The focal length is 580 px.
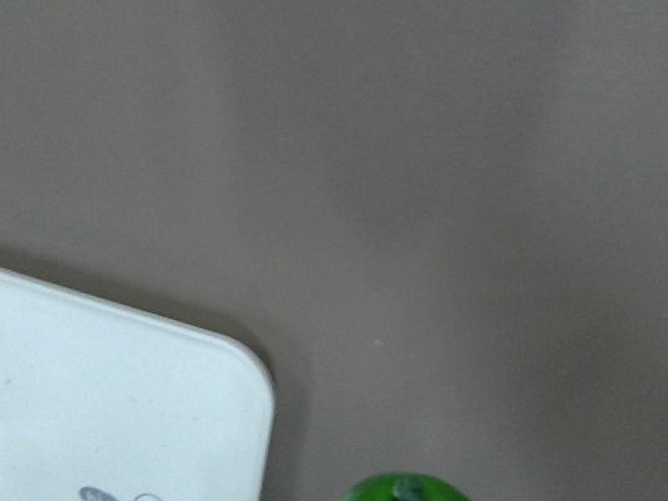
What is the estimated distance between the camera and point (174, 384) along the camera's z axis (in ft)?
1.06

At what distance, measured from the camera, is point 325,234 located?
0.916ft

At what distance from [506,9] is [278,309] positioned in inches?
6.75

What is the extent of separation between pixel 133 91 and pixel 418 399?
0.21 meters

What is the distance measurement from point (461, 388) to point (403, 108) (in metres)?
0.14

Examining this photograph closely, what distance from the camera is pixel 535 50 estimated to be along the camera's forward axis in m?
0.23

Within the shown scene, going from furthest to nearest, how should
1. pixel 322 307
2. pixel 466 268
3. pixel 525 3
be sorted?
1. pixel 322 307
2. pixel 466 268
3. pixel 525 3

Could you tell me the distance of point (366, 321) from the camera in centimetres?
28.5

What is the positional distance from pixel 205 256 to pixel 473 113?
149 mm

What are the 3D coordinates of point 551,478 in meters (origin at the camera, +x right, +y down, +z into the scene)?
(0.107, 0.112, 0.279)

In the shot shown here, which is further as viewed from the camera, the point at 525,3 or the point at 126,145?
the point at 126,145

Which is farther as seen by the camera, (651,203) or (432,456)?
(432,456)

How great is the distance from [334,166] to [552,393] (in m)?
0.15

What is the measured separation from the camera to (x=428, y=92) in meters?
0.25

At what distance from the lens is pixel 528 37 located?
0.23m

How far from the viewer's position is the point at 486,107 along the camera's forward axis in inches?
9.63

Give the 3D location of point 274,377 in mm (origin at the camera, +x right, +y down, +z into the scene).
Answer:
(-31, 67, 307)

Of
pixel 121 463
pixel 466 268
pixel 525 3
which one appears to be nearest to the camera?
pixel 525 3

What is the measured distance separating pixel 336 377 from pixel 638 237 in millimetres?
156

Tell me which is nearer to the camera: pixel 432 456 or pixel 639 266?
pixel 639 266

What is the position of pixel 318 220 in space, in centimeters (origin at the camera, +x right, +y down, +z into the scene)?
(-0.7, -1.4, 27.8)

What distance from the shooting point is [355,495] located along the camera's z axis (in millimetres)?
143

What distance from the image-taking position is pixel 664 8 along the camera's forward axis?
0.22 metres
